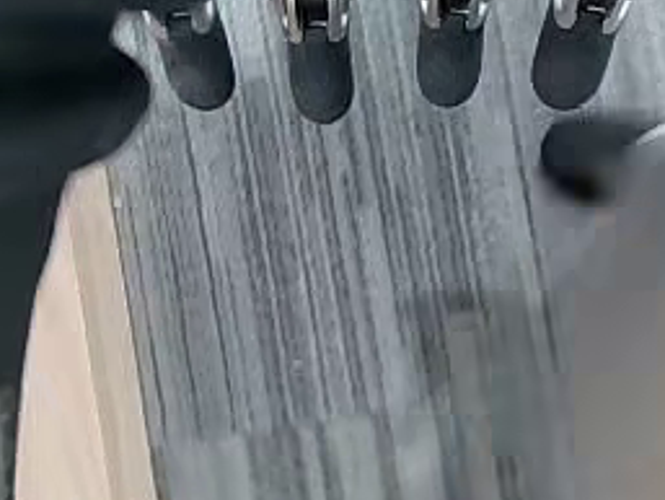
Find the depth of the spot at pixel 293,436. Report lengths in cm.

65.0 cm

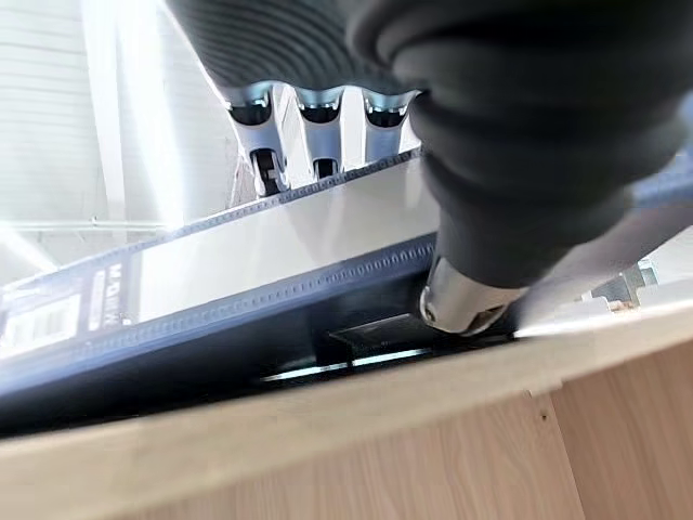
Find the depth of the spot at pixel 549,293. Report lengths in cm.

13.2 cm

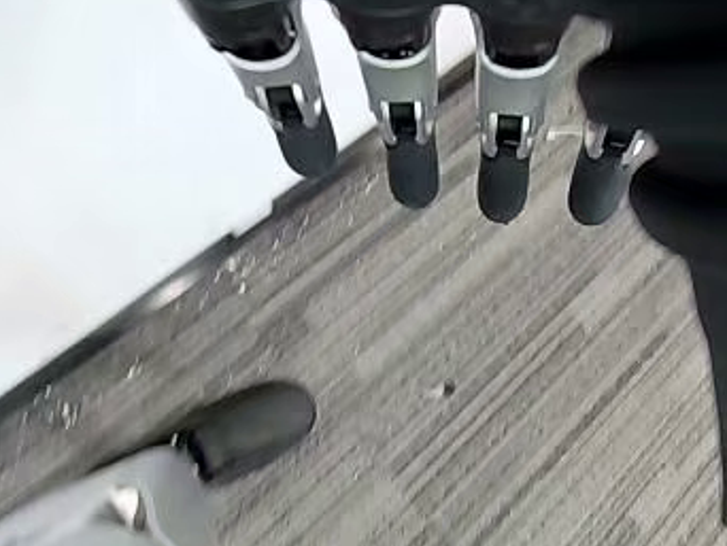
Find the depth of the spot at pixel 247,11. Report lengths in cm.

10.9 cm

